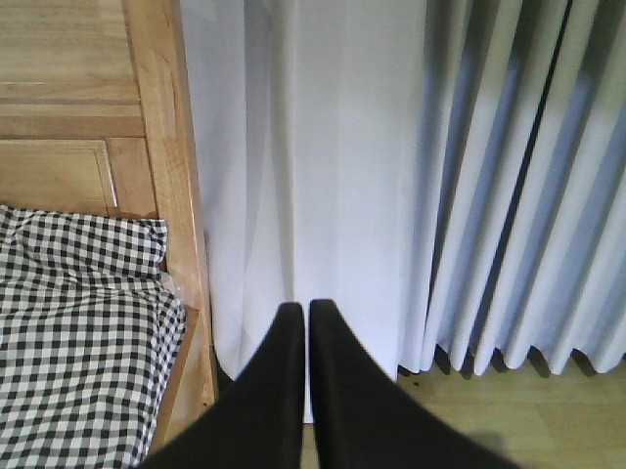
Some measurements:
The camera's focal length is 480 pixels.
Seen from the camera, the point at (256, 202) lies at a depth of 937 mm.
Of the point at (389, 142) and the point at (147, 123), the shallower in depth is the point at (147, 123).
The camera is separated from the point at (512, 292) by 1203 mm.
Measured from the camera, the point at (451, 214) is 1050 mm away.
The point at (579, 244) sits 1145 mm from the camera.
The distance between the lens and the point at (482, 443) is 1140 mm.
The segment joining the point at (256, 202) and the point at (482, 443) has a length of 780 mm.
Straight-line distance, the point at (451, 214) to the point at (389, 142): 271 mm.
